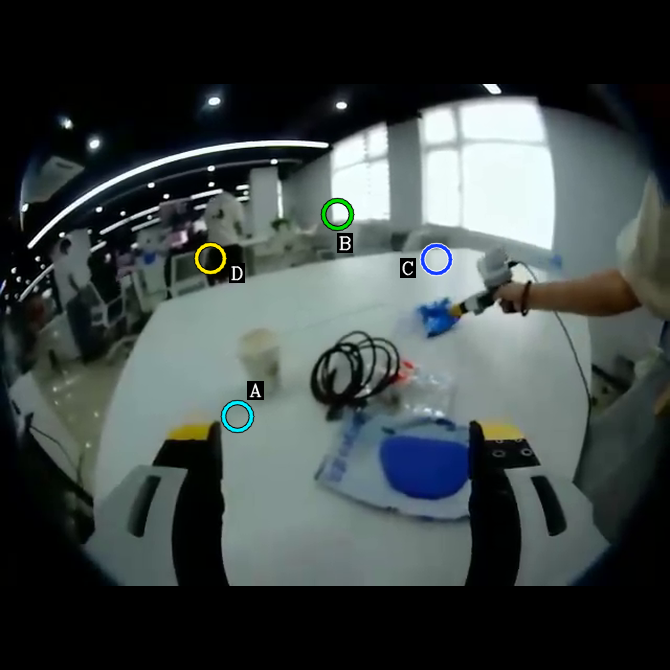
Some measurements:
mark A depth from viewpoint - 0.9 feet
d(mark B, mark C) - 11.6 feet
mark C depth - 3.9 feet
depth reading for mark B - 13.5 feet
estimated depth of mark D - 6.9 feet
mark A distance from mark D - 8.1 feet
